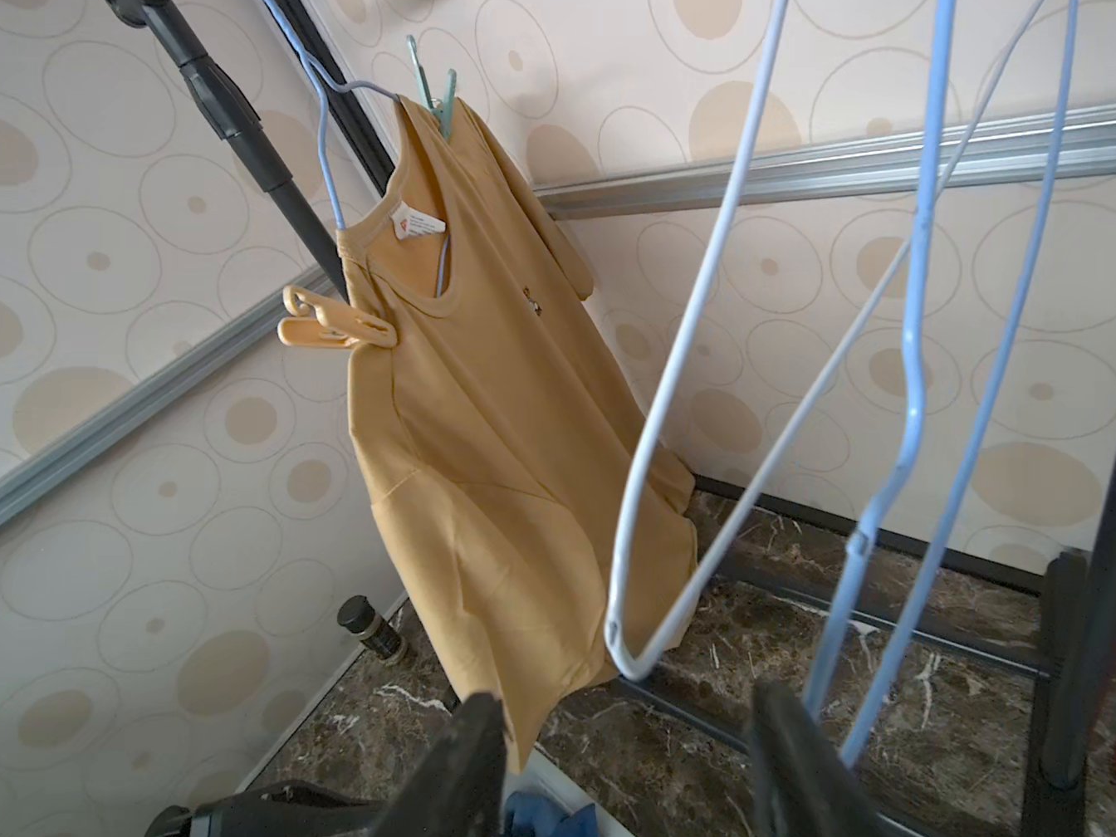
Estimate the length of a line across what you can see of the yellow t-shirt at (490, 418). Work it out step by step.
Physical size ≈ 37.7 cm
Edge pixels: (398, 164), (588, 684)
Size in pixels = √((588 - 398)² + (684 - 164)²) = 554 px
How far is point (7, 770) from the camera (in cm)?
59.3
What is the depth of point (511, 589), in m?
0.337
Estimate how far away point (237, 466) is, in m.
0.717
